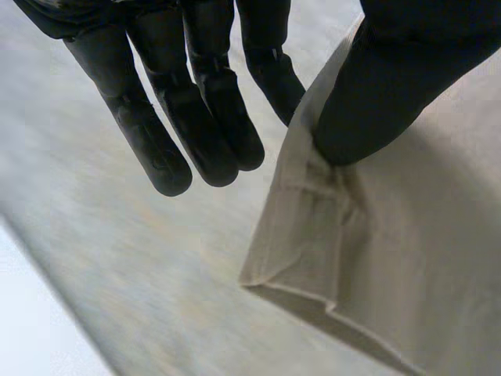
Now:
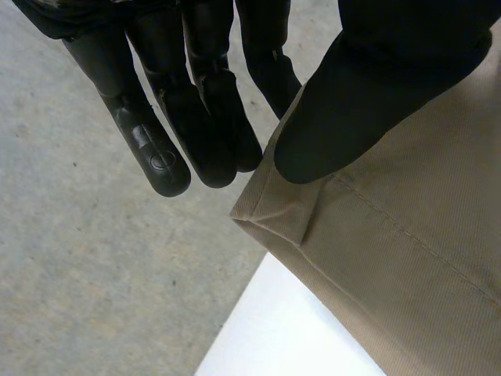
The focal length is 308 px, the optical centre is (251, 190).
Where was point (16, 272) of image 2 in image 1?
[267, 324]
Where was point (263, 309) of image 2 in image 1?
out of view
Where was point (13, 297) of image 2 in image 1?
[261, 342]
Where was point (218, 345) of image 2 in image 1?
out of view
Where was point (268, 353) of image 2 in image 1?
out of view
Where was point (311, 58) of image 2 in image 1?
out of view
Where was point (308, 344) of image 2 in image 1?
out of view
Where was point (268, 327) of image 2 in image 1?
out of view
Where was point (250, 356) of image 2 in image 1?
out of view
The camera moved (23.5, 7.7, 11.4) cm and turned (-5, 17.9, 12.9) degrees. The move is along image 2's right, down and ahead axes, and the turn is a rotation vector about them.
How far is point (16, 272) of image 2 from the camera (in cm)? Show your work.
Match in image 1: (267, 324)
Lens distortion: small
Corrected for the turn = (267, 324) rotated by (5, -17.9, -12.9) degrees = (198, 299)
Shift in x = 198 - 16 = 182 px
Pixels from centre = 198 - 251 = -53 px
Depth = (focal length × move right - pixels from centre × move ahead) / shift = (308 × 23.5 - (-53) × 11.4) / 182 = (7238 - (-604.2)) / 182 = 7842.2 / 182 = 43.1 cm
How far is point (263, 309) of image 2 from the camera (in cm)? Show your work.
Match in image 1: out of view, so can't triangulate
Depth by eye ≈ 37.7 cm
